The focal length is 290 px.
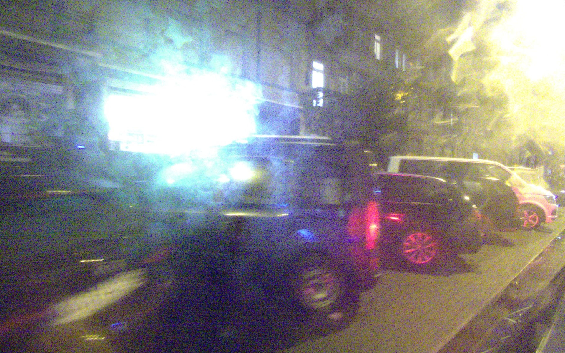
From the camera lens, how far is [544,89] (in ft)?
104

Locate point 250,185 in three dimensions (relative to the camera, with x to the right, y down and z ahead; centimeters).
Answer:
(-34, 14, 351)

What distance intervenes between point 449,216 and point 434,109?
26037mm

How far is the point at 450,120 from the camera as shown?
29.3 meters

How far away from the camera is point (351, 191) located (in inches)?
119

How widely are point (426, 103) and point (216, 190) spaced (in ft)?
87.8

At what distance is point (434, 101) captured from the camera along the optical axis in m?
27.0

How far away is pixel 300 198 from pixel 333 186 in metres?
0.43

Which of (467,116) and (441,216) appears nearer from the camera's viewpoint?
(441,216)

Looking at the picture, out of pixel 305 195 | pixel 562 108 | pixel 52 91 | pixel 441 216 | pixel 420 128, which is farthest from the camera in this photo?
pixel 562 108

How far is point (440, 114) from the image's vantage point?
27.6 m

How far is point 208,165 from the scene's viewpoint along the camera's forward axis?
127 inches

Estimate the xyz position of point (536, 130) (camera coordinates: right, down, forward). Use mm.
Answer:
(27140, -4335, 30792)

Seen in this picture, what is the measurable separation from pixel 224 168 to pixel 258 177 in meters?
0.40

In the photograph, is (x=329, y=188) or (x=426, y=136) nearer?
(x=329, y=188)

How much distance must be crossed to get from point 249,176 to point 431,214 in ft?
10.6

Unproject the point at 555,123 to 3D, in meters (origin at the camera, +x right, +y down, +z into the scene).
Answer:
(28.71, -4.98, 30.32)

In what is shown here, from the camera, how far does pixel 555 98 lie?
3016cm

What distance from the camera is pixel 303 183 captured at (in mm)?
3076

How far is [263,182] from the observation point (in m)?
3.30

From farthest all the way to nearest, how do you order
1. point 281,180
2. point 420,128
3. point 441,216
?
point 420,128 → point 441,216 → point 281,180

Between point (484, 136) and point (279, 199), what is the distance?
3683cm

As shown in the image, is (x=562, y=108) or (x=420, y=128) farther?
(x=562, y=108)
